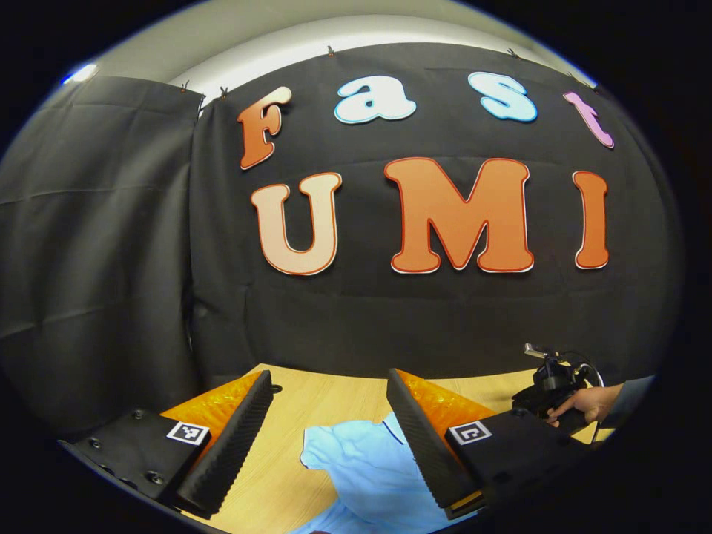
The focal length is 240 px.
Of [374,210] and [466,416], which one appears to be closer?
[466,416]

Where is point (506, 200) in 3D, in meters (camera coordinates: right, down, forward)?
(0.379, -0.184, 0.479)

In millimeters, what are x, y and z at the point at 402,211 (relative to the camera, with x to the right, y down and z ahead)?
(115, -154, 557)

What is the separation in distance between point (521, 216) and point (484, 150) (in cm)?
20.7

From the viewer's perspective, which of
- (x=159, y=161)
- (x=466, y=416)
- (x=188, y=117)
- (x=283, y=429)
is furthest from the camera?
(x=188, y=117)

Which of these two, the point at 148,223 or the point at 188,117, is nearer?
the point at 148,223

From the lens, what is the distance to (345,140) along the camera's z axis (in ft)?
1.905

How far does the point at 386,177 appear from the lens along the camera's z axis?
560 mm

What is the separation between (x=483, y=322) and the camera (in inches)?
21.81

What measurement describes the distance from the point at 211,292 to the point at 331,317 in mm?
431

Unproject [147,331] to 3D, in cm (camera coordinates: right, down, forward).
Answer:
(-66.4, 23.9, 51.3)

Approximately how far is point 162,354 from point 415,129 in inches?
43.17

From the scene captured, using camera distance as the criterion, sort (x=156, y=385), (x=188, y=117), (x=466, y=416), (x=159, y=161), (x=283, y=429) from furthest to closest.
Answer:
1. (x=188, y=117)
2. (x=159, y=161)
3. (x=156, y=385)
4. (x=283, y=429)
5. (x=466, y=416)

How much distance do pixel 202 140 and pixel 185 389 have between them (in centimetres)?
111.7

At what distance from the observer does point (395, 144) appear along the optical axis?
0.541 meters

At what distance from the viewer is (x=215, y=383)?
2.196 ft

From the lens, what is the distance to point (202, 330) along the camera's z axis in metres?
0.691

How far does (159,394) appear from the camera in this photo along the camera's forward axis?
0.479 metres

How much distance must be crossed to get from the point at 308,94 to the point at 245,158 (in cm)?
34.9

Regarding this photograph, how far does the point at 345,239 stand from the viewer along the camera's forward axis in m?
0.614

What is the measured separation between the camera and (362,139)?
566 millimetres

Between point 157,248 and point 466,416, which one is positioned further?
point 157,248

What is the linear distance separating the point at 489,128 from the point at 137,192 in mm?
1124
